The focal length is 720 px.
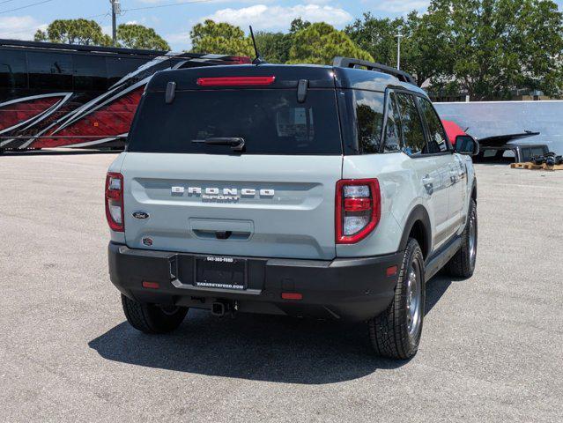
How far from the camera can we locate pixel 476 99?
61656 millimetres

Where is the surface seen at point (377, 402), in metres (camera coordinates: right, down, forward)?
(0.54, 1.08, 4.05)

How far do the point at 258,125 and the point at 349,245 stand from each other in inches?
36.9

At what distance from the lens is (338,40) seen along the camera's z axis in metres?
63.5

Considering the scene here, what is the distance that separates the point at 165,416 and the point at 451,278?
4.17 m

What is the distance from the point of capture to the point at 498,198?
14820 millimetres

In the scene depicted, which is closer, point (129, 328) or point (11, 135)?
point (129, 328)

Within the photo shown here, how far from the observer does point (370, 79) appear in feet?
15.5

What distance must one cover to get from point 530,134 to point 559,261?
18.6 m

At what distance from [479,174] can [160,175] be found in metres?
17.7

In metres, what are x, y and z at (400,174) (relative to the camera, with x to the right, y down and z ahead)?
(0.76, -0.24, 4.60)

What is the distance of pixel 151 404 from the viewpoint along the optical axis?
158 inches

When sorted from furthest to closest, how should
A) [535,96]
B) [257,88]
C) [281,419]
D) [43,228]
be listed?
[535,96] → [43,228] → [257,88] → [281,419]

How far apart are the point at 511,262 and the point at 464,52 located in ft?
177

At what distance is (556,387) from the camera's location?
4262 mm

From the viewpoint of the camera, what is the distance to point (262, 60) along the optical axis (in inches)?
205

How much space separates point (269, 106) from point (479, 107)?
24.0 meters

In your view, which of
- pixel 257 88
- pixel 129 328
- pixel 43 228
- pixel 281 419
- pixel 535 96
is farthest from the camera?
pixel 535 96

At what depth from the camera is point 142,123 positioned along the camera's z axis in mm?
4727

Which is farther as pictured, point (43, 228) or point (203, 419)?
point (43, 228)

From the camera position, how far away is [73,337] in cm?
529

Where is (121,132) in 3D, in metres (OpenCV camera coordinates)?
(-6.65, -3.27, 29.80)

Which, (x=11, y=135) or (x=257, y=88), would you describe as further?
(x=11, y=135)
